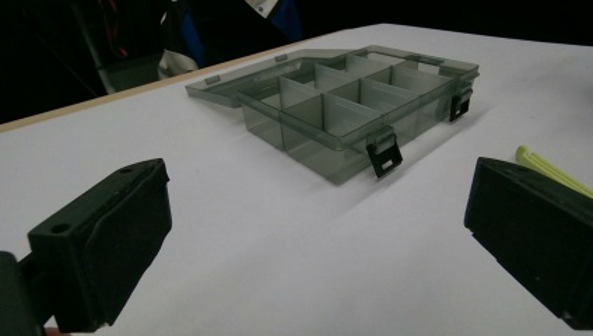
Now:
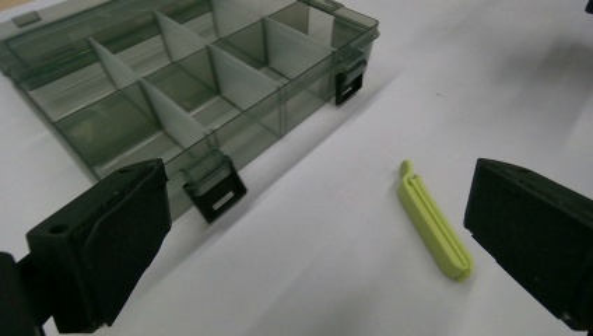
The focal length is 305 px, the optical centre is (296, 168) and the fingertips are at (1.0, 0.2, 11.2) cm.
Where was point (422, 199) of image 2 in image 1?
[543, 164]
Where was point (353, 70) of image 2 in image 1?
[465, 94]
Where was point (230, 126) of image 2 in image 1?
[395, 113]
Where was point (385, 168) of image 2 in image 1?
[502, 156]
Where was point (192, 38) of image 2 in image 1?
[344, 77]
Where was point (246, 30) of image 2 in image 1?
[381, 73]
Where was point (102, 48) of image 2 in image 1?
[291, 80]
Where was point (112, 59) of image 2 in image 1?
[299, 86]
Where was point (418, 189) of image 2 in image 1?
[538, 160]
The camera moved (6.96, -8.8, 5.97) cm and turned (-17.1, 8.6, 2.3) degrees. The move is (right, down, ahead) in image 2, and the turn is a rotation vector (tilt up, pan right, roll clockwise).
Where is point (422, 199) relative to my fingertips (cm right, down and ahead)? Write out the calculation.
In image 1: (543, 164)
Lens distortion: small
Corrected for the turn = (543, 164) rotated by (17.1, -8.6, -2.3) degrees = (483, 66)
Parallax in y = 66 - 199 = -133 px
Pixels from centre = 66 - 168 = -102 px
Depth = (focal length * move down - pixels from centre * move ahead) / parallax = (305 * (-8.8) - (-102) * 5.97) / (-133) = (-2684 - (-608.94)) / (-133) = -2075.06 / (-133) = 15.6 cm
Right of the camera = (x - centre x) * depth / focal length = (422 - 296) * 15.6 / 305 = 6.4 cm
Down from the camera = (y - centre y) * depth / focal length = (199 - 168) * 15.6 / 305 = 1.6 cm
Offset = (right, down, depth) - fingertips = (6.4, 1.6, 15.6) - (1.0, 0.2, 11.2) = (5.4, 1.4, 4.4) cm
Between the fingers? no
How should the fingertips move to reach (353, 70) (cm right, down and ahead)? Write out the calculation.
In image 1: (465, 94)
Lens distortion: small
Corrected for the turn = (465, 94) rotated by (17.1, -8.6, -2.3) degrees = (421, -10)
Parallax in y = -10 - 70 = -80 px
Pixels from centre = -10 - 168 = -178 px
Depth = (focal length * move down - pixels from centre * move ahead) / parallax = (305 * (-8.8) - (-178) * 5.97) / (-80) = (-2684 - (-1062.66)) / (-80) = -1621.34 / (-80) = 20.3 cm
Right of the camera = (x - centre x) * depth / focal length = (353 - 296) * 20.3 / 305 = 3.8 cm
Down from the camera = (y - centre y) * depth / focal length = (70 - 168) * 20.3 / 305 = -6.5 cm
Offset = (right, down, depth) - fingertips = (3.8, -6.5, 20.3) - (1.0, 0.2, 11.2) = (2.8, -6.7, 9.1) cm
Between the fingers? no
